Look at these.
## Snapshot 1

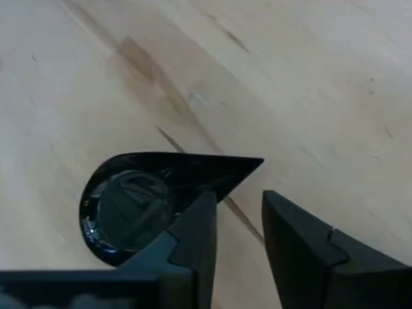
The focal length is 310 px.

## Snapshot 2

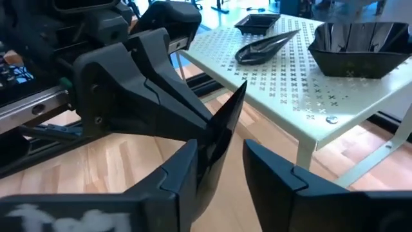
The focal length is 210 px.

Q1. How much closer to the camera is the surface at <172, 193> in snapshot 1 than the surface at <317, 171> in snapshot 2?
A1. 18.3 centimetres

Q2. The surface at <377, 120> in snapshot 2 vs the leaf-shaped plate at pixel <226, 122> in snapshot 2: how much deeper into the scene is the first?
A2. 24.4 centimetres

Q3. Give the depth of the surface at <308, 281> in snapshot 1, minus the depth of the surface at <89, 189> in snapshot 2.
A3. -28.3 centimetres

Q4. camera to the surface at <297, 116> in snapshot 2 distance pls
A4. 18.9 centimetres

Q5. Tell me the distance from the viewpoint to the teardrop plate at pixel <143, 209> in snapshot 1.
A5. 13.1 centimetres

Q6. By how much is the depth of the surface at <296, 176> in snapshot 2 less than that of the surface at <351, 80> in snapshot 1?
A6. 5.2 centimetres

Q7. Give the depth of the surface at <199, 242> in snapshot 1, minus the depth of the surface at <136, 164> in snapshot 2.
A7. -30.8 centimetres

